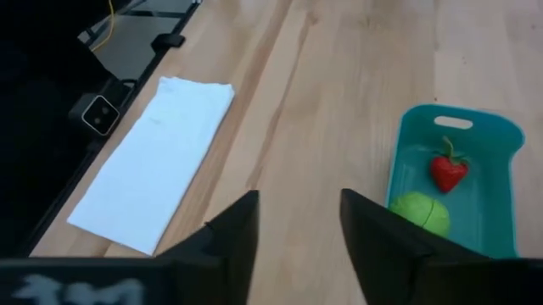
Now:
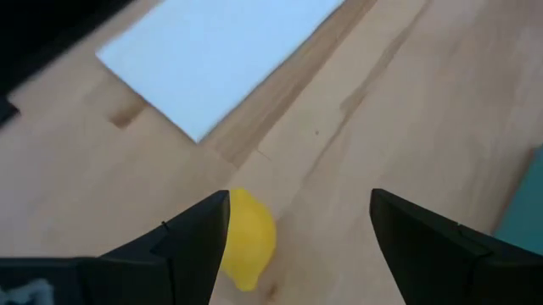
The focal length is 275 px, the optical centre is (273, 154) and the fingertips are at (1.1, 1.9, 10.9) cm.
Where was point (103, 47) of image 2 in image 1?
[72, 212]
